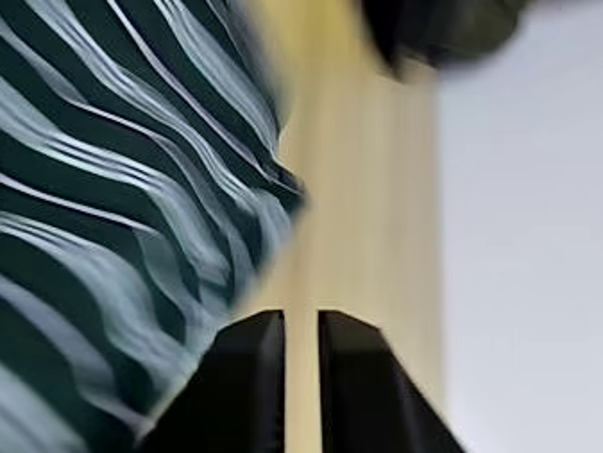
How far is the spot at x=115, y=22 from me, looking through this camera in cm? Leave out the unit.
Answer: 22.0
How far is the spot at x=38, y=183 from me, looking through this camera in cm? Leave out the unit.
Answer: 17.0
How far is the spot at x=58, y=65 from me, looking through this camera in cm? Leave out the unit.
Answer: 19.3
